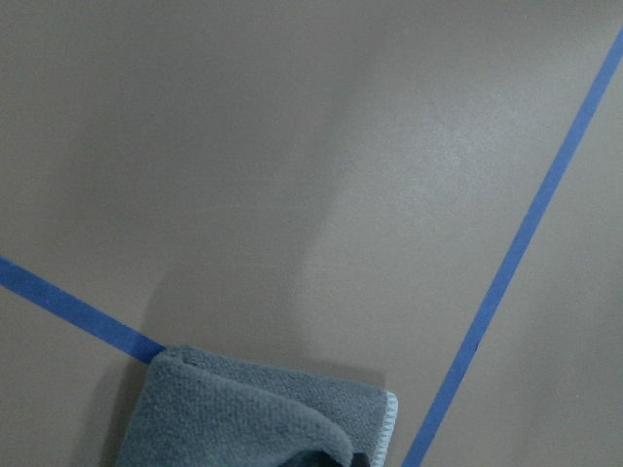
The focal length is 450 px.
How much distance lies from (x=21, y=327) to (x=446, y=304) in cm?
20.1

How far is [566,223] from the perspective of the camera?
0.264 metres

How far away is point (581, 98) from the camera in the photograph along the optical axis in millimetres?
269

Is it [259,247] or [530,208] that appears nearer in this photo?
[259,247]

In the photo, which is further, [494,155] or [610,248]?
[610,248]

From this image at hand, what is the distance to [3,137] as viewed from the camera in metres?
0.188

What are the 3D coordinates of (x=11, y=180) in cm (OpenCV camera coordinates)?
(-12.5, -2.3, 18.8)

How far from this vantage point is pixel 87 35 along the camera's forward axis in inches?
7.74

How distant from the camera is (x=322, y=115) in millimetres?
225

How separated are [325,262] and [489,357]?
109 millimetres

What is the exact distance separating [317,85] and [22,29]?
0.131 m

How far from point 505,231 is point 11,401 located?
253 mm

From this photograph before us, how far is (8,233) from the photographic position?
188 millimetres

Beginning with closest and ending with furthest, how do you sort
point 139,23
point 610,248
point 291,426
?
1. point 291,426
2. point 139,23
3. point 610,248

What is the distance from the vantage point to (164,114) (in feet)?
0.672

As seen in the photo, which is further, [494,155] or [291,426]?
[494,155]

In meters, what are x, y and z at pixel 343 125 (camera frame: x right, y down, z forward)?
(0.016, -0.056, 0.228)

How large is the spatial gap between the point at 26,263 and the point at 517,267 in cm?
24.5

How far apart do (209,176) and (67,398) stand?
0.374 feet

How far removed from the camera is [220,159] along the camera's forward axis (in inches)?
8.33

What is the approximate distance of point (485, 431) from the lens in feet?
0.814

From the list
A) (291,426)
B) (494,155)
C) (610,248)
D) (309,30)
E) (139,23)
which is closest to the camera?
(291,426)

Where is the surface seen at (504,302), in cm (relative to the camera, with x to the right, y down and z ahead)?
(10.8, 3.7, 25.2)
